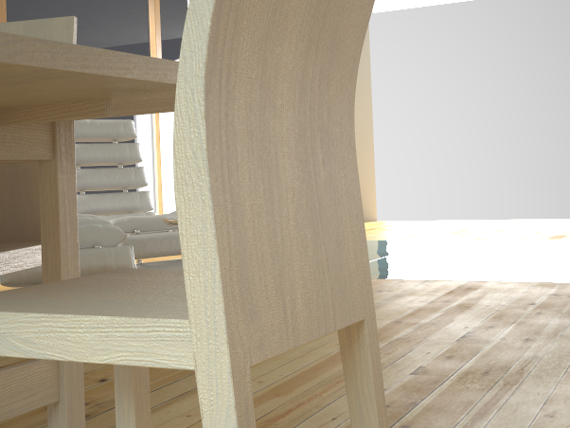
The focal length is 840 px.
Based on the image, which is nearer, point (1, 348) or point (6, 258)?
point (1, 348)

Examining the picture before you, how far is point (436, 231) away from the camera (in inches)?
310

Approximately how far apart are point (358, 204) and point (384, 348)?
1.73 metres

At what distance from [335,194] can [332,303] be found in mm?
137

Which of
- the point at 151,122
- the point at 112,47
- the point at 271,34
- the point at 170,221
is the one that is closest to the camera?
the point at 271,34

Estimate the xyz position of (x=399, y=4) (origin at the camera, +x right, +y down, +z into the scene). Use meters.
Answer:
(1.28, -2.35, 9.29)

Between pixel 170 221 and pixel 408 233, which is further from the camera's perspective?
pixel 408 233

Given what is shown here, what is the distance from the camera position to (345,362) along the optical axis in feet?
3.65

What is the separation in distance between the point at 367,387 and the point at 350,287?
14 centimetres

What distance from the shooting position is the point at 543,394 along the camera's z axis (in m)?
2.14

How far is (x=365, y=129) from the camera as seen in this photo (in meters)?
9.87

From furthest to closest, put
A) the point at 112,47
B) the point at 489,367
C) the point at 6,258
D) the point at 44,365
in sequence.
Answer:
the point at 112,47 → the point at 489,367 → the point at 6,258 → the point at 44,365

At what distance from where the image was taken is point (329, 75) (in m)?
1.05

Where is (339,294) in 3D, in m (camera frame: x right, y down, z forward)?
(0.07, 0.10, 1.04)

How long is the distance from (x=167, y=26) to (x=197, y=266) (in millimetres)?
7055

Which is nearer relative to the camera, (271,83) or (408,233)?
(271,83)

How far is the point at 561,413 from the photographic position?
1979mm

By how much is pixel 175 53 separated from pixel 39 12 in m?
1.79

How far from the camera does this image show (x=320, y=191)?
102 centimetres

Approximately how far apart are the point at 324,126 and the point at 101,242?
2.77 meters

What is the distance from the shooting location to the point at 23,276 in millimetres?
3398

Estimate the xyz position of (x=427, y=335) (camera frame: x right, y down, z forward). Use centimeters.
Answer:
(50, 42, 296)

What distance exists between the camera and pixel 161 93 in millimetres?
1365
